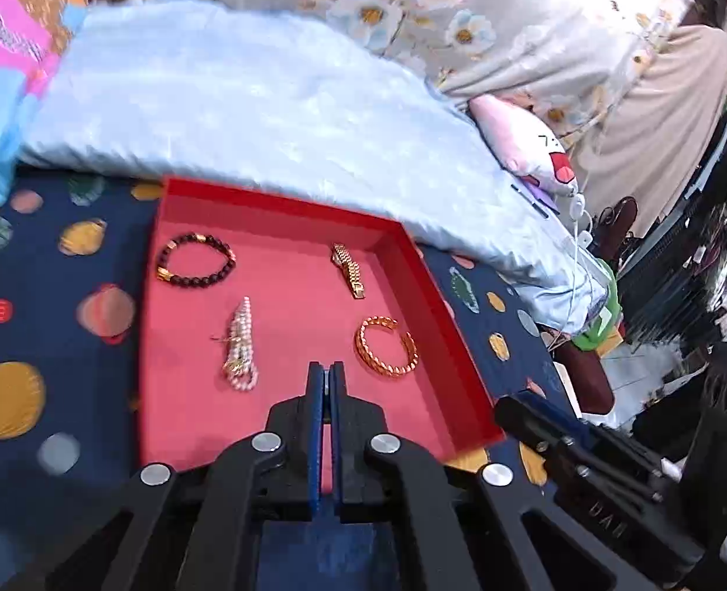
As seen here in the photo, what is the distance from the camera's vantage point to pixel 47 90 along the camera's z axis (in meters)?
0.23

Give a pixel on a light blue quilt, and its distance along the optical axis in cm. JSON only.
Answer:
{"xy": [267, 97], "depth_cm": 46.3}

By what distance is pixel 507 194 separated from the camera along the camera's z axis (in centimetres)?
78.4

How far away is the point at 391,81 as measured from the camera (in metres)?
0.91

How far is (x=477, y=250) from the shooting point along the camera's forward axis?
0.51 metres

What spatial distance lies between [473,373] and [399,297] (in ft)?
0.39

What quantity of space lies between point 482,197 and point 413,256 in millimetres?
374

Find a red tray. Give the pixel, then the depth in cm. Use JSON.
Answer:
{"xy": [438, 296], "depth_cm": 32.3}

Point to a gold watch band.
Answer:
(349,268)

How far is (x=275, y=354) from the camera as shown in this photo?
0.26 metres

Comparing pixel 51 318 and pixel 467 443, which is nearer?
pixel 51 318

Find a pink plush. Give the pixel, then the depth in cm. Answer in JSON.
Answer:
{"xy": [525, 144], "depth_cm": 95.1}

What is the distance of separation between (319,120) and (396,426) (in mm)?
437

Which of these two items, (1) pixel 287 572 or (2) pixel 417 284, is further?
(2) pixel 417 284

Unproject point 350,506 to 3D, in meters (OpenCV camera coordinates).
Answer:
(-0.002, 0.045, 0.068)

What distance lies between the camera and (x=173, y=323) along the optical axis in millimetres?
228

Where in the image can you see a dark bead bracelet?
[195, 265]

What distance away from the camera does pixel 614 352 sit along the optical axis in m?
2.83

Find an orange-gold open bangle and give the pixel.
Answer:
(385,346)

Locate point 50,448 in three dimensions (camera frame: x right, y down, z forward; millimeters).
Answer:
(-173, 91, 132)

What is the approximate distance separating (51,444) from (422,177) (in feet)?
1.84

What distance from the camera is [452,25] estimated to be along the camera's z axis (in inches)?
34.18

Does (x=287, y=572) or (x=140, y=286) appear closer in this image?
(x=287, y=572)
